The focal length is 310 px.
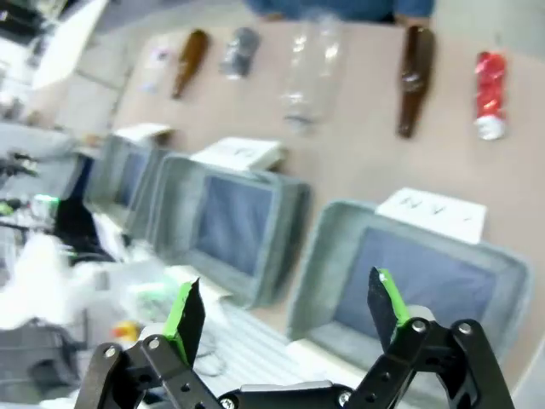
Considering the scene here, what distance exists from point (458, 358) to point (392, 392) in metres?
0.033

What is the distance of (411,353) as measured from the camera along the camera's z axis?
81 millimetres

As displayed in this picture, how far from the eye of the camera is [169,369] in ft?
0.276

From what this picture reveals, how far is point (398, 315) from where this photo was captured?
4.13 inches

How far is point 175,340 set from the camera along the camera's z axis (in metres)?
0.106

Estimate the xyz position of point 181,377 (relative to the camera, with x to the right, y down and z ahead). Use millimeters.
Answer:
(-25, 48, 81)

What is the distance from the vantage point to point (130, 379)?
90 mm

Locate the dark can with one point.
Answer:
(239,51)

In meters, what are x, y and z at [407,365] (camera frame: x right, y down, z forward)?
(0.040, 0.044, 0.075)

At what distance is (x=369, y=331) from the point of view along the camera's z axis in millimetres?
364

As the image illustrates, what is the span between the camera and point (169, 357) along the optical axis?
8.9cm

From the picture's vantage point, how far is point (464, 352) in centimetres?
7.7
